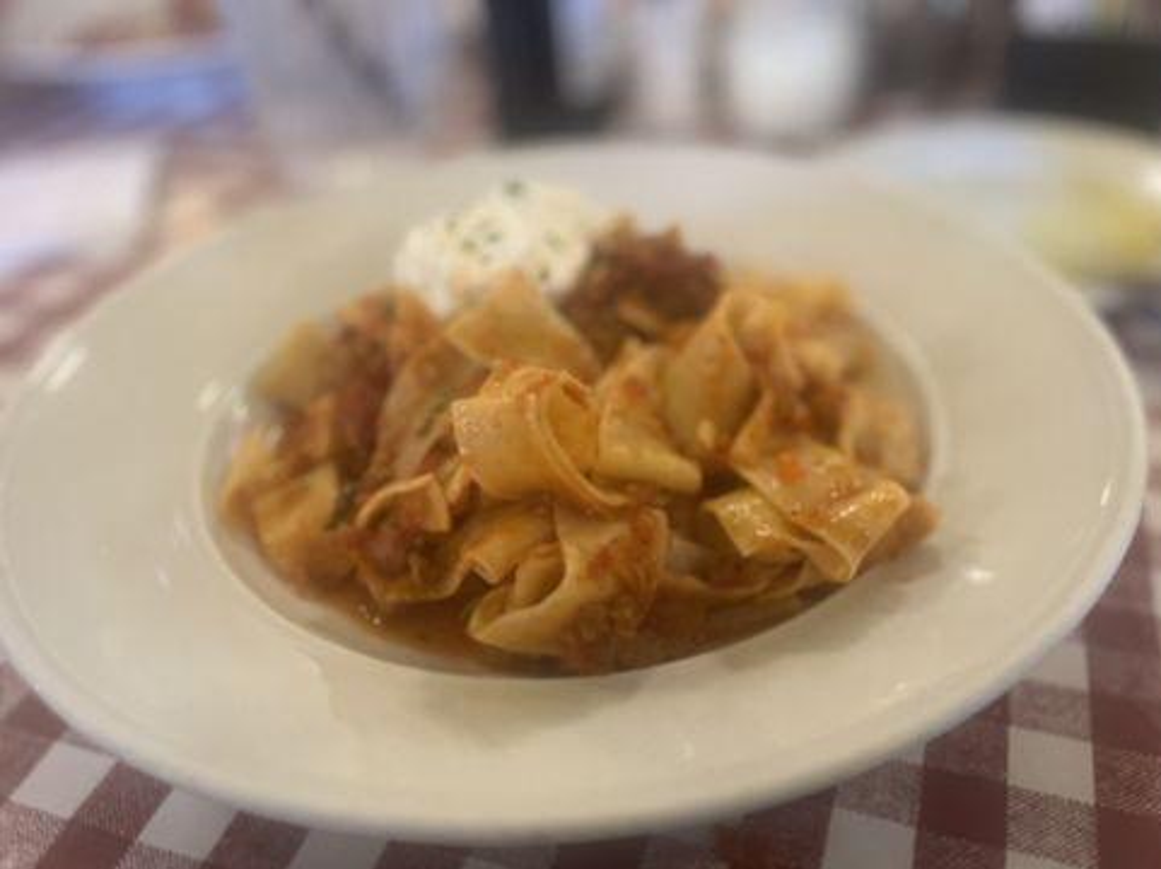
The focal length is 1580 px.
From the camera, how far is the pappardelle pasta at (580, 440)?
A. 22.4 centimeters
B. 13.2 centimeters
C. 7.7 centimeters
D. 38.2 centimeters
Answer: D. 38.2 centimeters
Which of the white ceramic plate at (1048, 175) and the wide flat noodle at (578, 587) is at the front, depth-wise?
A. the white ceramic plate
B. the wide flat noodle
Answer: B. the wide flat noodle
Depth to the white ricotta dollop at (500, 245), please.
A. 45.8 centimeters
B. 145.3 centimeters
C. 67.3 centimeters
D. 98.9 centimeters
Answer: A. 45.8 centimeters
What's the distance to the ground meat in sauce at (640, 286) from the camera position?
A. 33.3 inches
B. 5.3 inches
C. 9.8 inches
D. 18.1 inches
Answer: D. 18.1 inches
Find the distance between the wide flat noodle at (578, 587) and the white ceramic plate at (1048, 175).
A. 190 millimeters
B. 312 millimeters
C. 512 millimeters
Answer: B. 312 millimeters
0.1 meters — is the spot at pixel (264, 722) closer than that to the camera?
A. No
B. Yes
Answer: A. No
